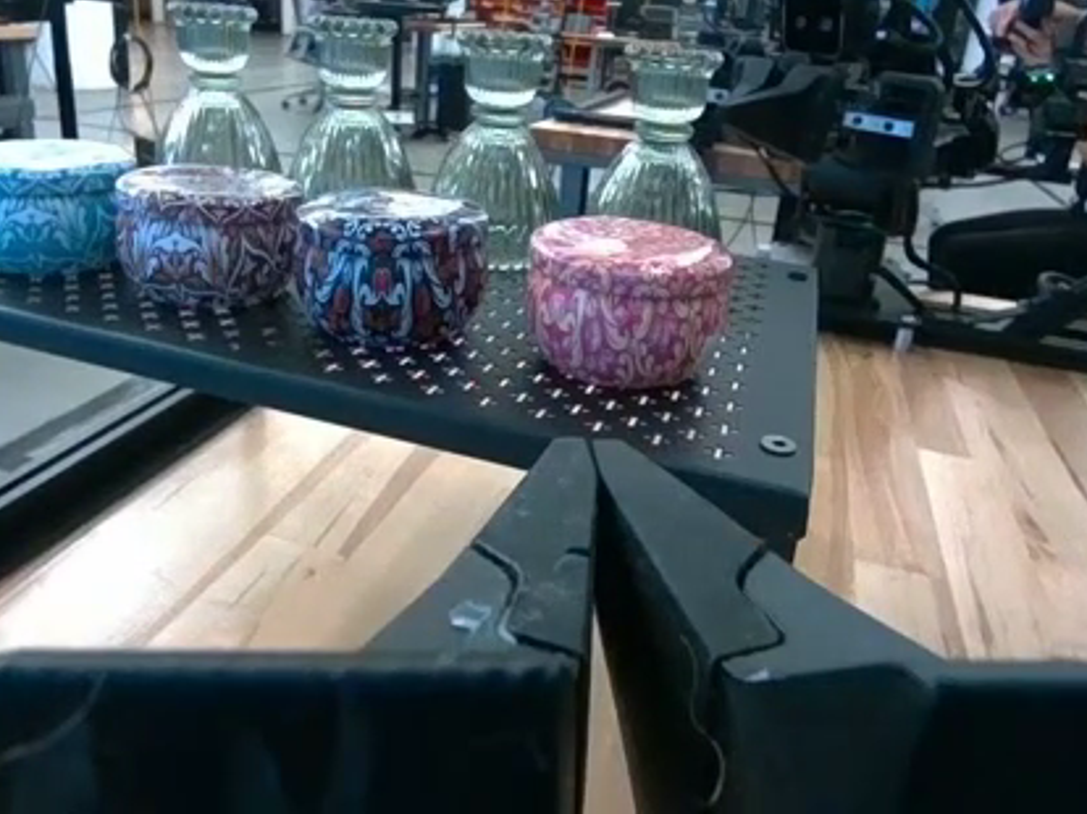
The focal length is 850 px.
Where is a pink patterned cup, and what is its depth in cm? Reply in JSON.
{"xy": [631, 277], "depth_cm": 23.3}
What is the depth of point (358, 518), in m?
0.412
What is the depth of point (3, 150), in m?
0.303
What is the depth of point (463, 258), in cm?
25.8
